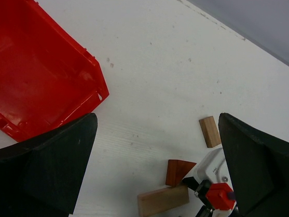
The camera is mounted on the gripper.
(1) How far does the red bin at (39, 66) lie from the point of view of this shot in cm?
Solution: 28.4 cm
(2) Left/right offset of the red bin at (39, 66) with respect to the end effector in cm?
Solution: Left 17.2 cm
